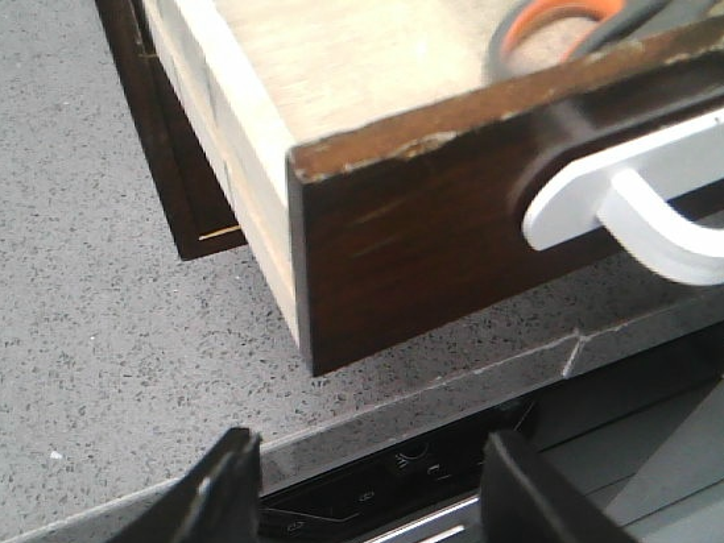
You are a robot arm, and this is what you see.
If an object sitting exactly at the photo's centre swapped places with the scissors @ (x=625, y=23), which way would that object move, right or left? right
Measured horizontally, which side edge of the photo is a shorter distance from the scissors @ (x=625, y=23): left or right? right
